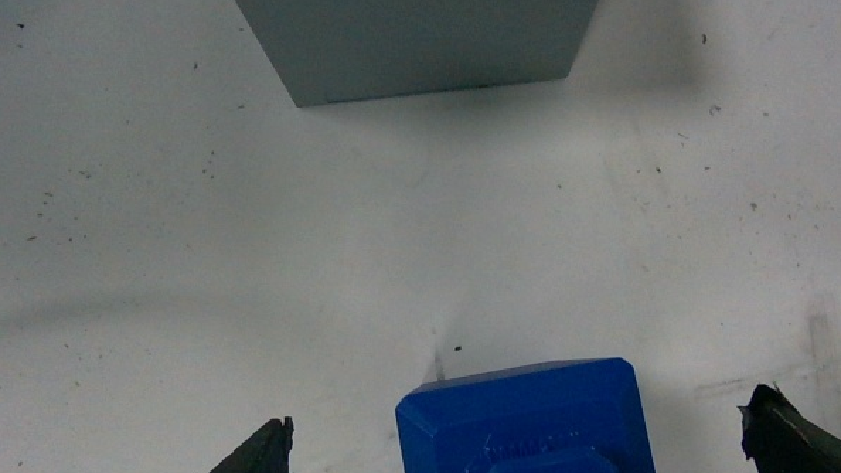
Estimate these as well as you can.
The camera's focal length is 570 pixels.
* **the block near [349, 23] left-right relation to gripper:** left
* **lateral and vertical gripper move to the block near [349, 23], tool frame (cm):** 3.5 to the left; 5.8 up
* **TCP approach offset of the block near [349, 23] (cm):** 8.3
